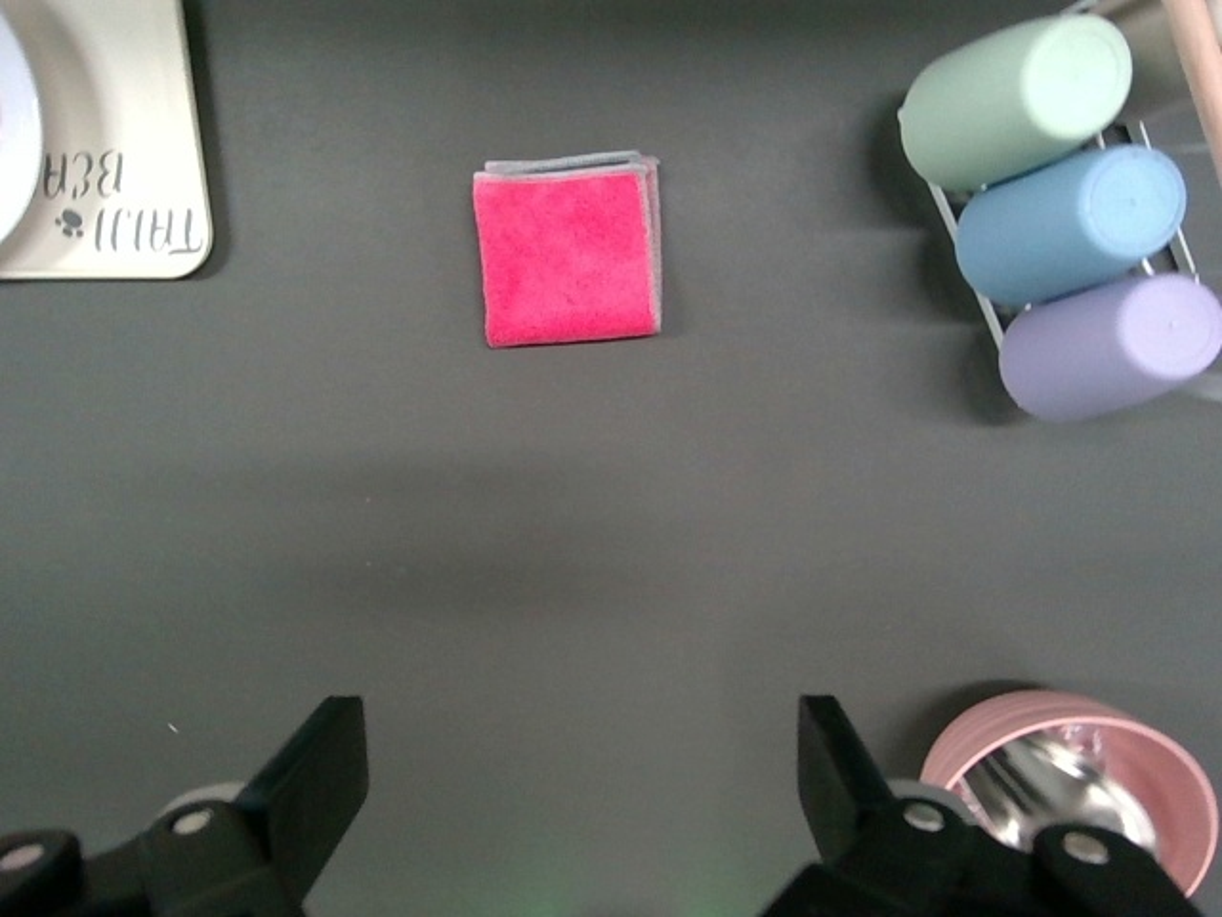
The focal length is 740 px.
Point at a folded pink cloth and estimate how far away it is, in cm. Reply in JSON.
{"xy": [566, 253], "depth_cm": 49.6}
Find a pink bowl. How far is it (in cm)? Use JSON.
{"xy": [1070, 793], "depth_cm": 51.7}
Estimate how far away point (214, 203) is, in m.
0.52
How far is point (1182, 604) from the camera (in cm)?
55.5
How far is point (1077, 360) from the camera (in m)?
0.40
